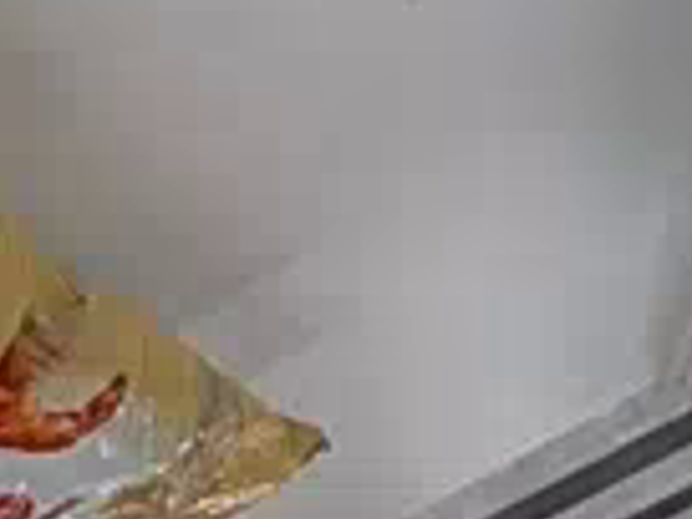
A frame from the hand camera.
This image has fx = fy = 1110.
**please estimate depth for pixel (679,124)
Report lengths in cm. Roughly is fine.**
44

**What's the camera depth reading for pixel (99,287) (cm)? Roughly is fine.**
34

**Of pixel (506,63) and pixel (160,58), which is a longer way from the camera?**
pixel (506,63)

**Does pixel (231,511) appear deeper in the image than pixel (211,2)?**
Yes.

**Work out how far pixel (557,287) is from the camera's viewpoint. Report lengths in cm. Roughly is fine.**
51

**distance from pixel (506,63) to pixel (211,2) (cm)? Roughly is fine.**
12

